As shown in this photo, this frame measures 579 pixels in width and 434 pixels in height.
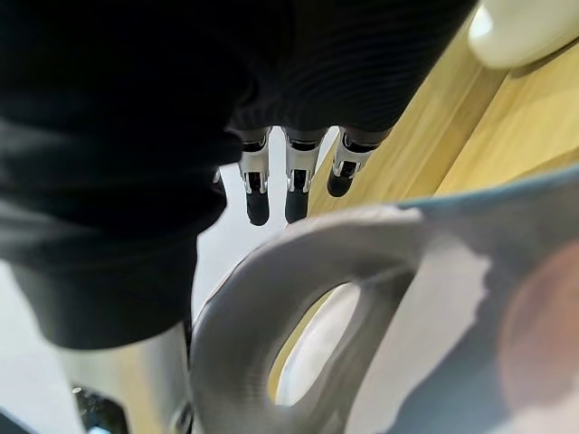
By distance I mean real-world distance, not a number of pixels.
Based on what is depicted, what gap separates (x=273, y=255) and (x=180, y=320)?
3.8cm

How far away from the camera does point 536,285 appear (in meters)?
0.08

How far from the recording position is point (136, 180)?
0.154 ft

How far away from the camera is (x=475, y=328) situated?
3.43 inches

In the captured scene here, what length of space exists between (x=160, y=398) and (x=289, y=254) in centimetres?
5.4

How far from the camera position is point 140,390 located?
0.06m

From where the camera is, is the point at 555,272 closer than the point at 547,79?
Yes

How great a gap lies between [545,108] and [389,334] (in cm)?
15.0

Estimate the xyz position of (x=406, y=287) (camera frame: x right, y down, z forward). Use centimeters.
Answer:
(5.0, 2.4, 11.0)

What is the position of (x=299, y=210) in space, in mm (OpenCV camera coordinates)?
(10, -11, 159)

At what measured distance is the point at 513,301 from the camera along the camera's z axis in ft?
0.27

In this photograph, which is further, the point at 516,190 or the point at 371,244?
the point at 371,244

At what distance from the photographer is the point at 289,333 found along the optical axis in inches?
4.69

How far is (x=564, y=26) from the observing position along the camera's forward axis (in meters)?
0.14

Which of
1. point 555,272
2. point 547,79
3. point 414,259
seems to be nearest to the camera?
point 555,272

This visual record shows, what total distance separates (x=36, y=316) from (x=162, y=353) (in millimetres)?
25

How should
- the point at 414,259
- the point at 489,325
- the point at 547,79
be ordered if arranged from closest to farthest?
the point at 489,325 → the point at 414,259 → the point at 547,79

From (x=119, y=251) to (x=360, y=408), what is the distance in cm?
10.9

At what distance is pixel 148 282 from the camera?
54mm

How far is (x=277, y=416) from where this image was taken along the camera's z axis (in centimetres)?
11.7

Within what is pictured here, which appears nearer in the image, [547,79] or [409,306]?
[409,306]

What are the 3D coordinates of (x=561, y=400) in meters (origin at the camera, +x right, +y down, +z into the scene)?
(0.066, 0.040, 0.062)
